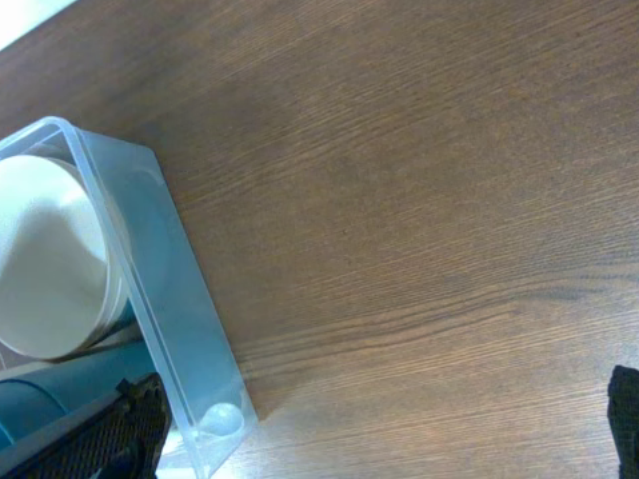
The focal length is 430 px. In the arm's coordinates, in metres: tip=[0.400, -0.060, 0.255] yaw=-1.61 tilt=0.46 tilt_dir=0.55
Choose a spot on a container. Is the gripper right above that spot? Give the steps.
Container: pixel (215, 419)
Spot straight below the gripper: (465, 266)
Offset right in the picture ≈ -0.196 m
Offset up in the picture ≈ -0.129 m
Picture right, in the arm's axes = (cos(yaw), sin(yaw)) = (cos(-1.61), sin(-1.61)) = (-0.039, -0.999)
Picture up, in the arm's axes = (-sin(yaw), cos(yaw)) = (0.999, -0.039)
Move = offset right * picture right + offset up * picture up = -0.196 * (-0.039, -0.999) + (-0.129) * (0.999, -0.039) = (-0.121, 0.201) m
Goal = tip + move = (0.400, -0.060) + (-0.121, 0.201) = (0.279, 0.141) m
Distance to move = sqrt((-0.121)^2 + 0.201^2) = 0.235 m
Lined up (within 0.02 m)? 0.235 >= 0.02, so no
